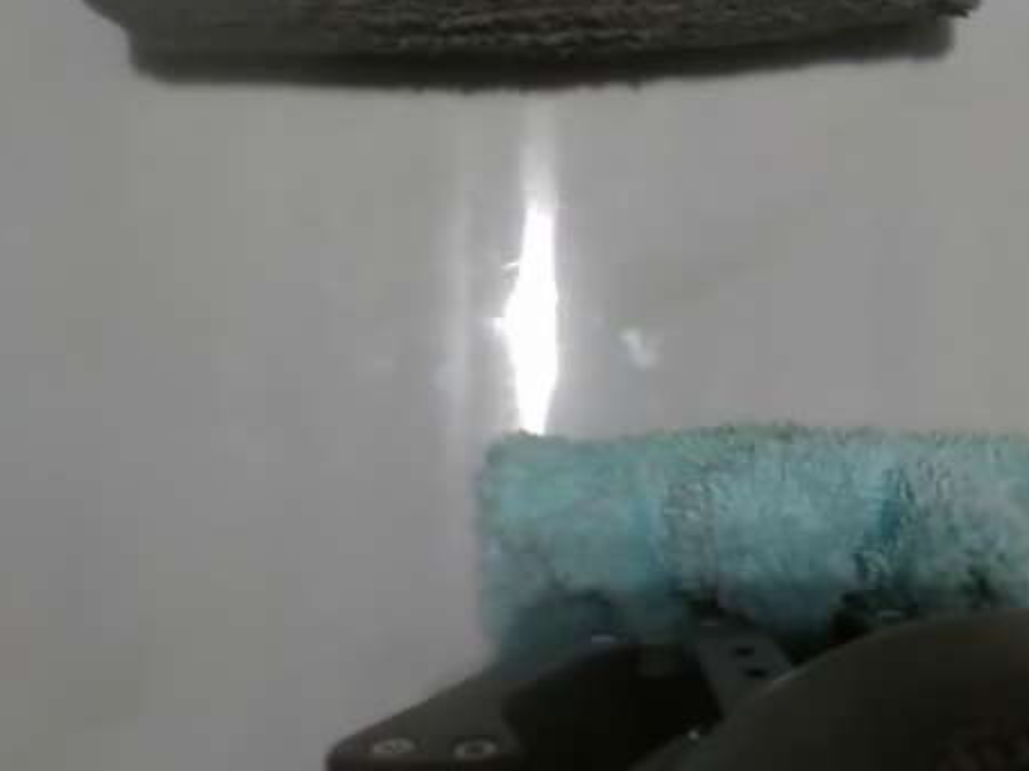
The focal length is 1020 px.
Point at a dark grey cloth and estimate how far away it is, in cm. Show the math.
Position in the image: (325, 3)
Edge pixels: (91, 5), (975, 5)
Size in the image = 975 − 91 = 884 px
Actual size ≈ 18.4 cm
Distance from the camera = focal length × actual size ÷ size in the image = 1020 × 18.4 ÷ 884 = 21.2 cm
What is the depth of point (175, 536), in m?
0.225
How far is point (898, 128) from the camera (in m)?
0.242
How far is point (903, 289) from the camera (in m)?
0.238
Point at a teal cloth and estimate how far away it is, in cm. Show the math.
Position in the image: (796, 524)
Edge pixels: (792, 425), (792, 651)
Size in the image = 651 − 425 = 226 px
Actual size ≈ 3.7 cm
Distance from the camera = focal length × actual size ÷ size in the image = 1020 × 3.7 ÷ 226 = 16.7 cm
